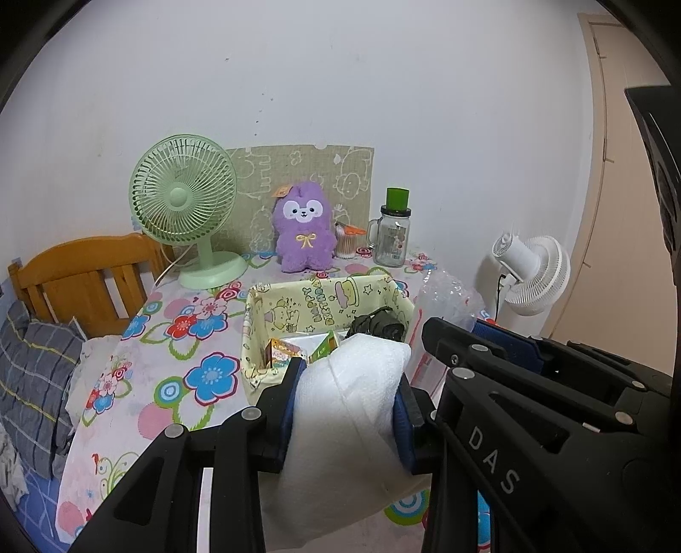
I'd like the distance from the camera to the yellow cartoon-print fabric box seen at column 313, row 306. 35.3 cm.
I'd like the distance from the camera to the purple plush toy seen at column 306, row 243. 55.7 cm.
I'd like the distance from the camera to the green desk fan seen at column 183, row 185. 35.5 cm.
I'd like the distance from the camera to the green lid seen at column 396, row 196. 54.5 cm.
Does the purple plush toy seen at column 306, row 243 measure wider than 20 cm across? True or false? False.
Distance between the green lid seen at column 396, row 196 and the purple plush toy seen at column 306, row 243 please 22.5 cm.
